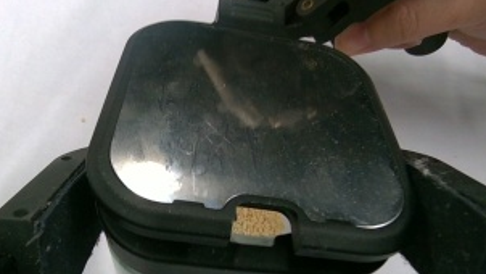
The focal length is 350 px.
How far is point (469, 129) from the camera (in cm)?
23.4
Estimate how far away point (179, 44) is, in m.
0.094
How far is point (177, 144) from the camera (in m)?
0.076
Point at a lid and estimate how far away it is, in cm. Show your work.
Pixel: (242, 124)
Opposite edges: (99, 120), (401, 158)
Size in pixels = √((401 − 99)² + (158 − 120)²) = 304 px
Physical size ≈ 7.1 cm
Depth = focal length × physical size / size in pixels = 350 × 7.1 / 304 = 8.2 cm
